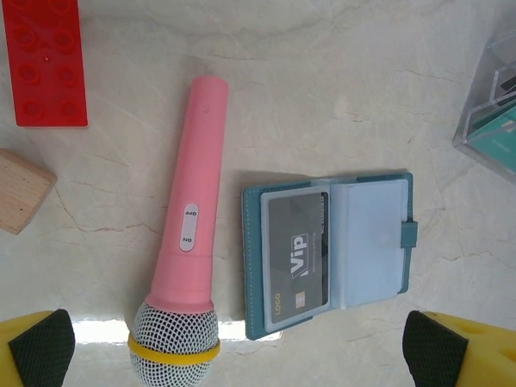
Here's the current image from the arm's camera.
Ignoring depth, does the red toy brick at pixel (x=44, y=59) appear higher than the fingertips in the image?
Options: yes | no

yes

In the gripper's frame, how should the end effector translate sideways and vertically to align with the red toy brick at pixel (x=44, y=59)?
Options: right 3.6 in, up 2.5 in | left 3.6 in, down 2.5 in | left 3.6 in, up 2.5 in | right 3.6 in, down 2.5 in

left 3.6 in, up 2.5 in

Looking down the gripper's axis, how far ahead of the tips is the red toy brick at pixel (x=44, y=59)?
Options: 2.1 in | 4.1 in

4.1 in

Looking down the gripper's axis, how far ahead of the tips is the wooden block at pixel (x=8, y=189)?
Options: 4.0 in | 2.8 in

2.8 in

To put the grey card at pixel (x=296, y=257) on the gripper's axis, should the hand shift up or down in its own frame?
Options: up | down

down

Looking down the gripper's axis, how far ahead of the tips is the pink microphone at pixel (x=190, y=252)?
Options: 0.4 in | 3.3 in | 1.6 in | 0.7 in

3.3 in

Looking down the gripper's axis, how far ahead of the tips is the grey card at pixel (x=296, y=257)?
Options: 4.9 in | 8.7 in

4.9 in

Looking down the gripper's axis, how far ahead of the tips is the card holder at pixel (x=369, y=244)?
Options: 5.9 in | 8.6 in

5.9 in

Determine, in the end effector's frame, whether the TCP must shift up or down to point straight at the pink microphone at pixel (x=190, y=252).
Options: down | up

down

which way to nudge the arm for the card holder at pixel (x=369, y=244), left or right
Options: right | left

right

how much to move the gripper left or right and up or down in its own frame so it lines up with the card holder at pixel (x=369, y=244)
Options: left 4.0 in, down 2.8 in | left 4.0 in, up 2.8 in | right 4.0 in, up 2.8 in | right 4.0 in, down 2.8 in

right 4.0 in, down 2.8 in

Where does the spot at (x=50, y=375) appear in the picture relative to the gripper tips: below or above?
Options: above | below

below

